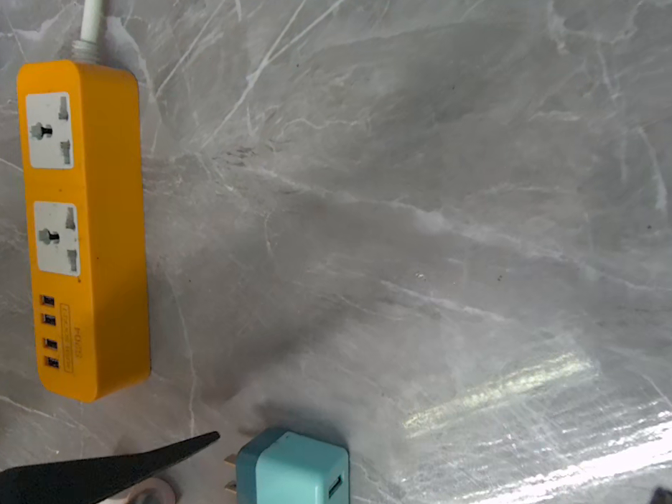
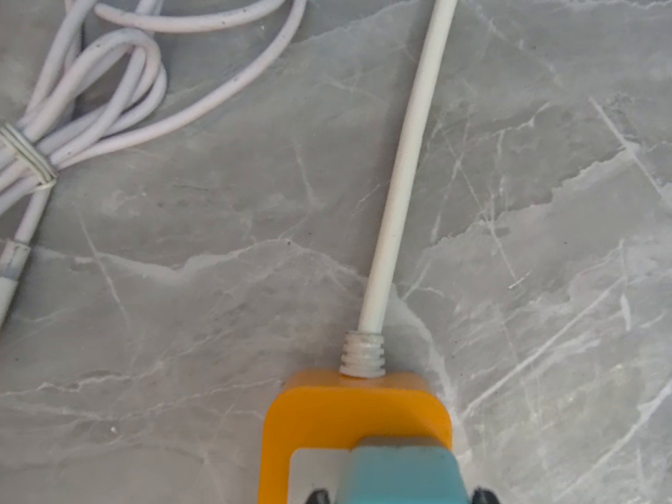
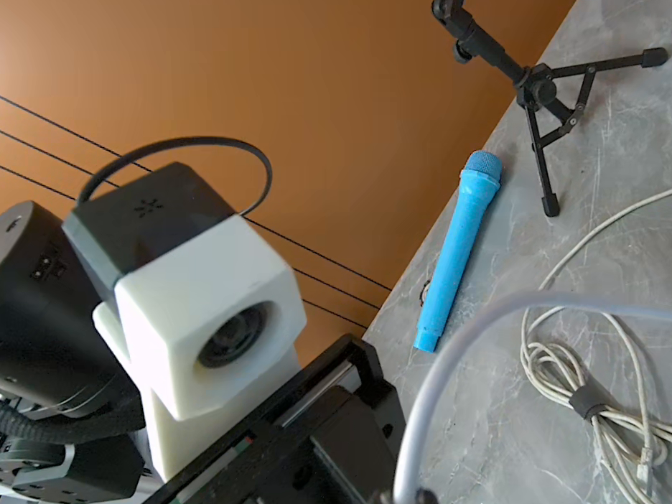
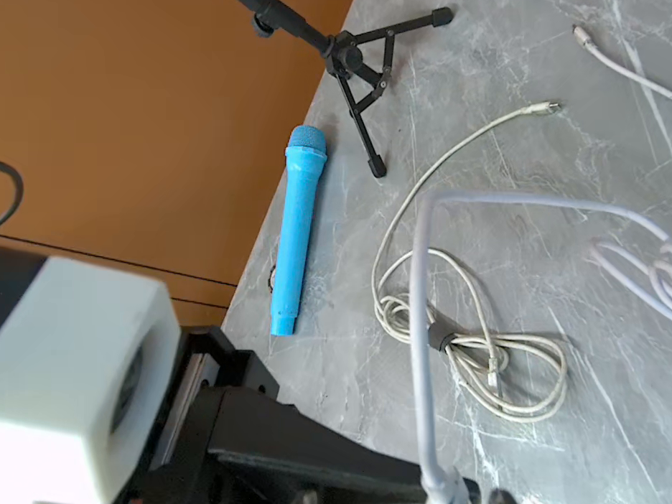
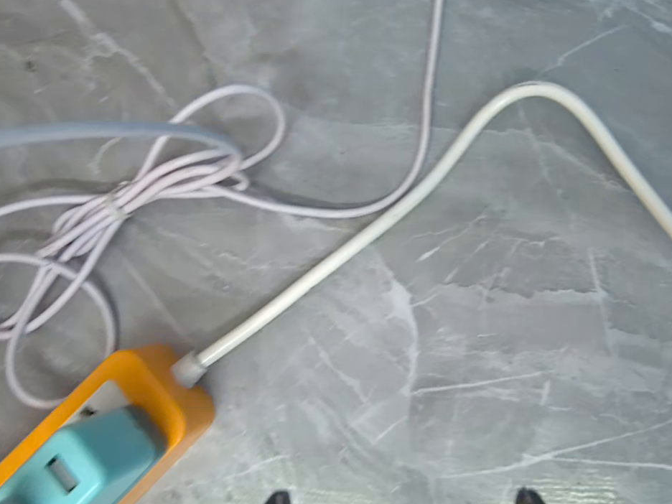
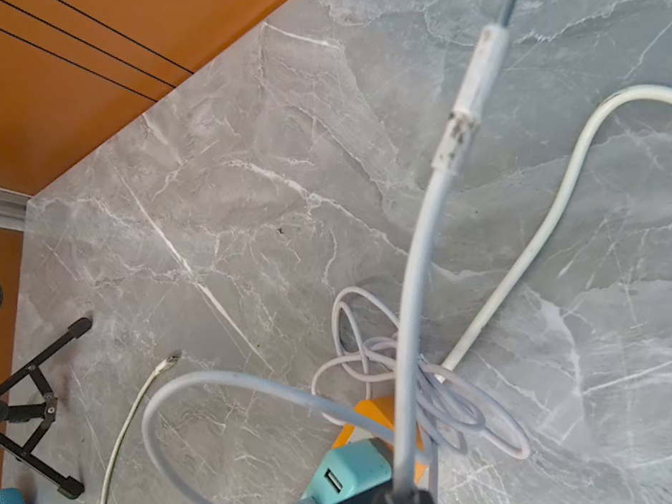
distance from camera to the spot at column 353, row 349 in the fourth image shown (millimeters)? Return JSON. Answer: {"answer_mm": 496}
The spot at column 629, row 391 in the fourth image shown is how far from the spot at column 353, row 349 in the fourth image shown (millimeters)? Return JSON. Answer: {"answer_mm": 269}
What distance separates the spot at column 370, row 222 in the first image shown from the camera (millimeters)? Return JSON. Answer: {"answer_mm": 204}
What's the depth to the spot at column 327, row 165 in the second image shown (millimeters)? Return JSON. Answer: {"answer_mm": 165}
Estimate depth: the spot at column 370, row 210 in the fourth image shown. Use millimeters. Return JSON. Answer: {"answer_mm": 521}
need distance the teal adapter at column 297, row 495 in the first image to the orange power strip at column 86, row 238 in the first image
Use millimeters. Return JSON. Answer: {"answer_mm": 153}
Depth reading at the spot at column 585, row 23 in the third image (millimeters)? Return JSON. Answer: {"answer_mm": 547}
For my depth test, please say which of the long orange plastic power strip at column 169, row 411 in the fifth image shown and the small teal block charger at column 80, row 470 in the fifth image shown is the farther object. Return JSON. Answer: {"answer": "long orange plastic power strip"}
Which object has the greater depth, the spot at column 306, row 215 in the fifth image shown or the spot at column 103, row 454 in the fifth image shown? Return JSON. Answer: {"answer": "spot at column 306, row 215 in the fifth image shown"}
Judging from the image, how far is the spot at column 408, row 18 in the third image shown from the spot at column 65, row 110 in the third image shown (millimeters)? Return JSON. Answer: {"answer_mm": 423}
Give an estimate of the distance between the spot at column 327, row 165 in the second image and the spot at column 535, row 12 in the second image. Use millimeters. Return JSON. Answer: {"answer_mm": 93}
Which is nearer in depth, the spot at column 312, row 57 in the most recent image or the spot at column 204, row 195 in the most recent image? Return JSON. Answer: {"answer": "spot at column 312, row 57 in the most recent image"}
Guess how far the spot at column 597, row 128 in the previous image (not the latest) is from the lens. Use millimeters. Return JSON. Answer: {"answer_mm": 226}
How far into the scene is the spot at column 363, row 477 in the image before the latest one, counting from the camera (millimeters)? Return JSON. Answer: {"answer_mm": 238}
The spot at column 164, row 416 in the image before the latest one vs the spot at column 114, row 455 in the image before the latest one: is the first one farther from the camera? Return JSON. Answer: {"answer": true}
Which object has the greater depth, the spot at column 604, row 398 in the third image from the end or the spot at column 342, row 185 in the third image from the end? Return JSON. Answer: {"answer": "spot at column 342, row 185 in the third image from the end"}
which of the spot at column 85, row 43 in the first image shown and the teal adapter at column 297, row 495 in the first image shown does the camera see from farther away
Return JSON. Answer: {"answer": "spot at column 85, row 43 in the first image shown"}
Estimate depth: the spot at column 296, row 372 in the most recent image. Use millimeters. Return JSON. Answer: {"answer_mm": 394}
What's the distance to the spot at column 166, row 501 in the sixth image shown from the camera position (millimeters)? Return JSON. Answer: {"answer_mm": 470}
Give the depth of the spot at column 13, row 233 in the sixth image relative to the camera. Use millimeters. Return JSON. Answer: {"answer_mm": 838}
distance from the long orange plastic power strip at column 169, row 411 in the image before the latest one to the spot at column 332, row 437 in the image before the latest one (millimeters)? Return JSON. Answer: {"answer_mm": 75}
